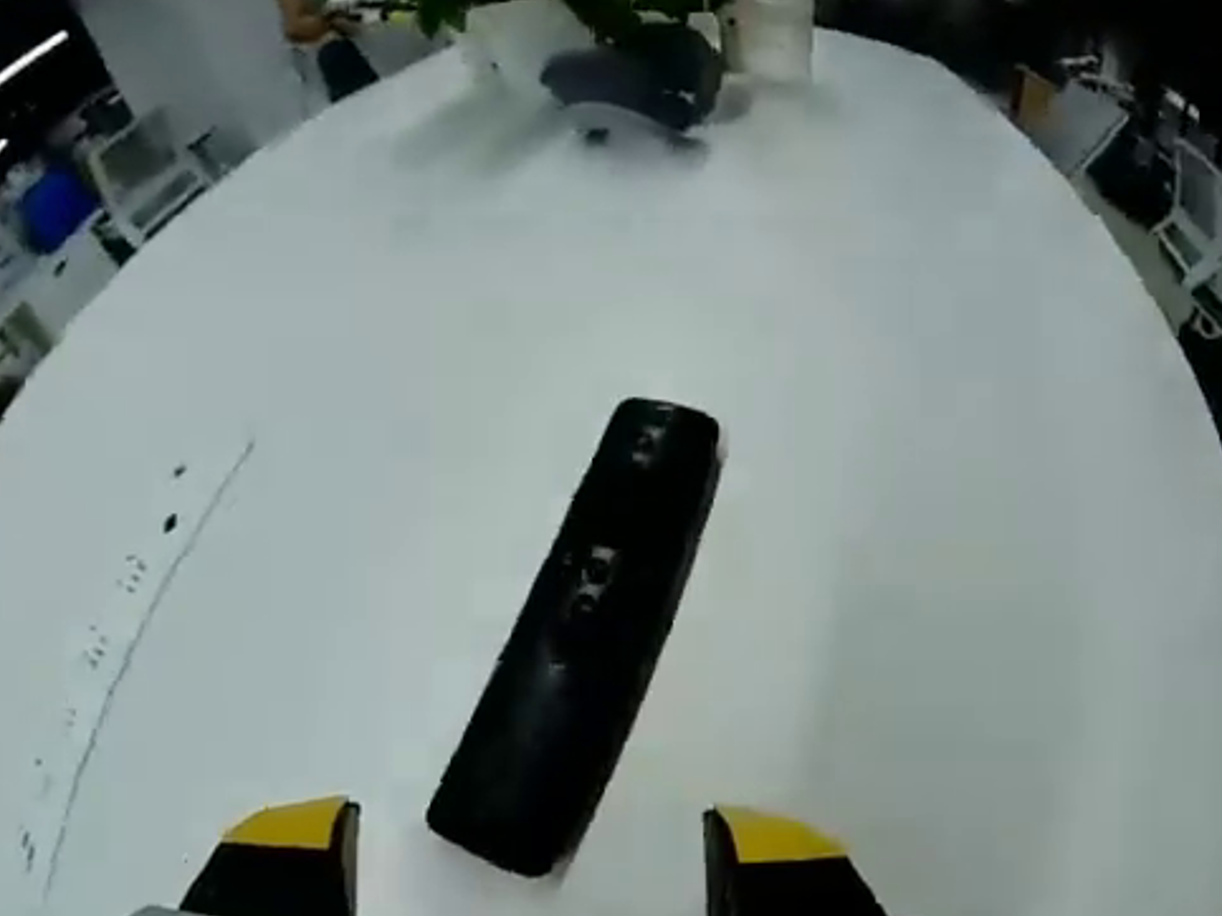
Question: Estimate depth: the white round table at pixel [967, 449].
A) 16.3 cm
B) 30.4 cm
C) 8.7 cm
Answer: A

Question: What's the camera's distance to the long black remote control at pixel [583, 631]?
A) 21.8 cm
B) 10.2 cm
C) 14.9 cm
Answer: C

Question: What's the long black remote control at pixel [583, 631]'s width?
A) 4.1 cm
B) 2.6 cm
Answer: A

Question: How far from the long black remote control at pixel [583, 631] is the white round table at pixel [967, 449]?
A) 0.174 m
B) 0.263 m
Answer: A

